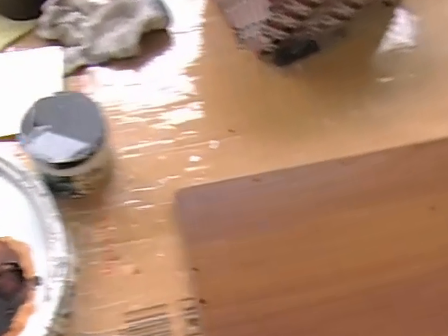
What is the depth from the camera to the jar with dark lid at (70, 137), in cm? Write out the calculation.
Edge pixels: (68, 91), (68, 196)
Real size across the line of sight ~ 10.6 cm
Size in the image = 196 - 91 = 105 px
Focal length ~ 460 px
Depth = focal length * real size / size in the image = 460 * 10.6 / 105 = 46.4 cm
